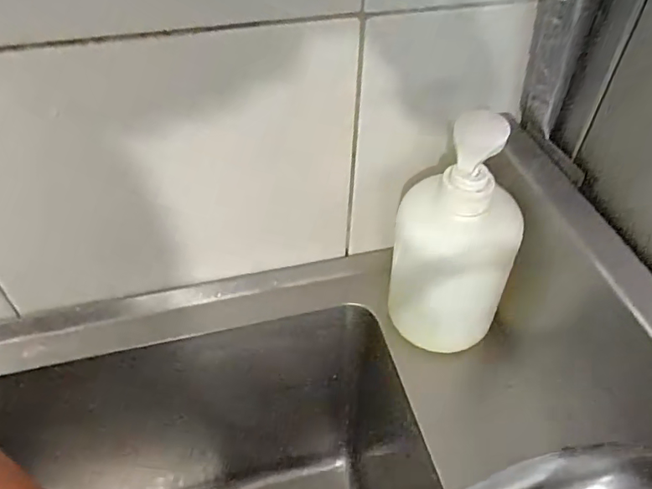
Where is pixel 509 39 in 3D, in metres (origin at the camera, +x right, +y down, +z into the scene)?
(0.135, -0.150, 0.390)

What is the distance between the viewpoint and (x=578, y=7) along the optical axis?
1.089ft

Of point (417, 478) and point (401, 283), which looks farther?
point (417, 478)

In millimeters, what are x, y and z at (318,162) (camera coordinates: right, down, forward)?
(-6, -66, 426)

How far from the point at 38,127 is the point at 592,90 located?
41.0cm

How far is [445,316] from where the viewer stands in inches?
16.46

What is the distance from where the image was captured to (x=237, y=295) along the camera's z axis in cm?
49.5

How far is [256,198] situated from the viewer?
18.76 inches

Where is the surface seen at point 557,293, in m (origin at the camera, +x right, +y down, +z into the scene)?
(0.190, 0.040, 0.437)

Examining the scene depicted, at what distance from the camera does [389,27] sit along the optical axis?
1.142ft

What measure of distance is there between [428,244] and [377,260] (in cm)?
13.2

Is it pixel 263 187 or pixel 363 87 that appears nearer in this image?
pixel 363 87

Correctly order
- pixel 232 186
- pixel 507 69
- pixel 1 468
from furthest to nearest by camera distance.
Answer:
pixel 232 186
pixel 507 69
pixel 1 468

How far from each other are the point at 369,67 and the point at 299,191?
13.4cm

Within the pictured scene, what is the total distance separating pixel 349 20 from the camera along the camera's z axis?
1.108 ft

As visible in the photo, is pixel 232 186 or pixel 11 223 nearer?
pixel 232 186

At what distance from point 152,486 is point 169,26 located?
576mm

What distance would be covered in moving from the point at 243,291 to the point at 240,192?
0.095 meters

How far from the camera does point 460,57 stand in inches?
15.47

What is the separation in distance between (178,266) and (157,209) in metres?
0.094

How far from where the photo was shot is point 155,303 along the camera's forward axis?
1.582 feet

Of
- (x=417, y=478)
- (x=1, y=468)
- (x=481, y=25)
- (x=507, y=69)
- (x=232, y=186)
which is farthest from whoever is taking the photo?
(x=417, y=478)

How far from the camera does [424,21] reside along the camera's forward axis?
35.2 cm
